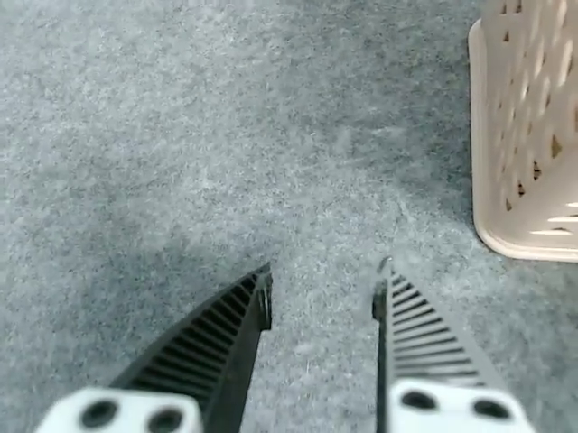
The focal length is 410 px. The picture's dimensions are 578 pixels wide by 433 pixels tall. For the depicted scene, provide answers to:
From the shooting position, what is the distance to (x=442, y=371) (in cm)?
8.1

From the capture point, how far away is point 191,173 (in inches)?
9.18

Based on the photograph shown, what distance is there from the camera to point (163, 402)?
0.07 meters

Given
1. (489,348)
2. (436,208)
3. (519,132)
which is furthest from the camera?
(436,208)

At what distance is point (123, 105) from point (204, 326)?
20.4 cm

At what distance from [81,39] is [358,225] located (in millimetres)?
237

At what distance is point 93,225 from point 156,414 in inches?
7.26

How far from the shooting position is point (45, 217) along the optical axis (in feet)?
0.79

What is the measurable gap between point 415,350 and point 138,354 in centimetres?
15.8

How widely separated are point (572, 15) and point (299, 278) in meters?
0.14

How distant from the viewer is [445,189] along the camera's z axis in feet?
0.67

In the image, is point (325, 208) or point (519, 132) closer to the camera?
point (519, 132)

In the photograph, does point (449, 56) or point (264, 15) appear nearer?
point (449, 56)

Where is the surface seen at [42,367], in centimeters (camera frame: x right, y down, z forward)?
(-12.5, 7.7, 20.8)

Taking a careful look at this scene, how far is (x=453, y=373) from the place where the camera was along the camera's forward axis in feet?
0.26

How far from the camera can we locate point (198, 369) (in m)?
0.09

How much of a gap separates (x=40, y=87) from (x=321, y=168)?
20.6 centimetres

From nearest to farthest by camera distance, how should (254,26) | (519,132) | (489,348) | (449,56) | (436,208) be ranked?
(519,132) < (489,348) < (436,208) < (449,56) < (254,26)

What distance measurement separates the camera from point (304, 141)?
0.23 m

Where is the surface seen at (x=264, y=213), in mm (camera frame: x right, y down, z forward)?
(-13, -1, 216)

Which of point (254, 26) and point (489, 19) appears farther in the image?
point (254, 26)

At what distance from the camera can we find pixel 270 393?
184mm

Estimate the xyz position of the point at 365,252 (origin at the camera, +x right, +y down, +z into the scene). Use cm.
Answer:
(3.8, 1.8, 19.9)
